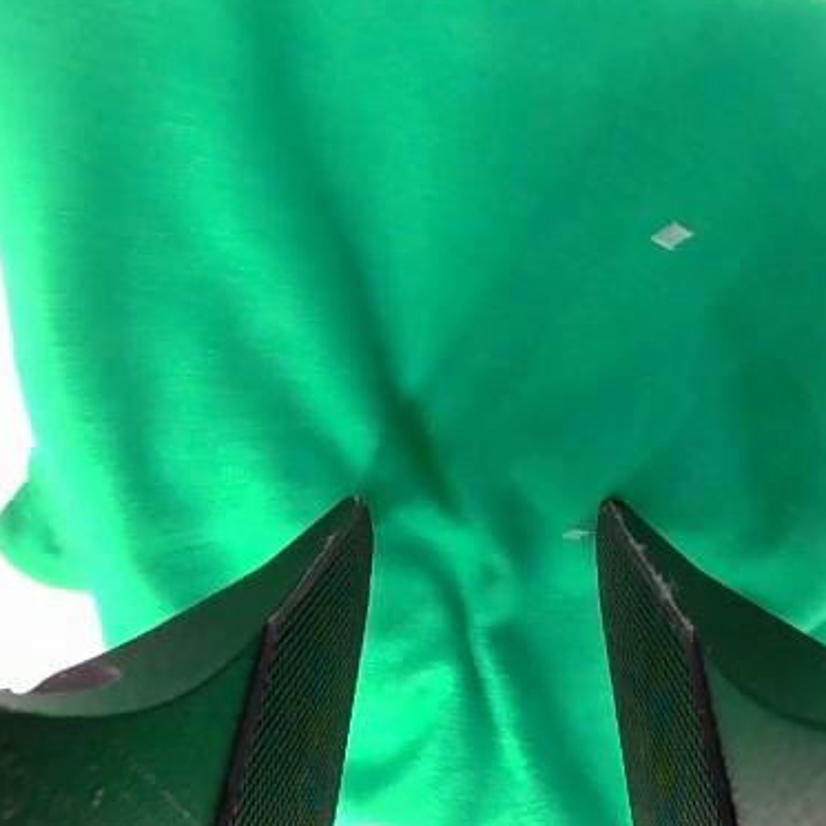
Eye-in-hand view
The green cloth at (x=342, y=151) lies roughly 6 cm from the fingertips.
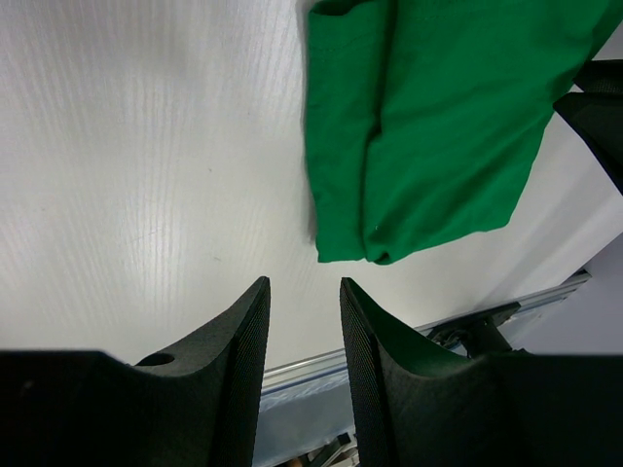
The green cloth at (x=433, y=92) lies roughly 13 cm from the fingertips.
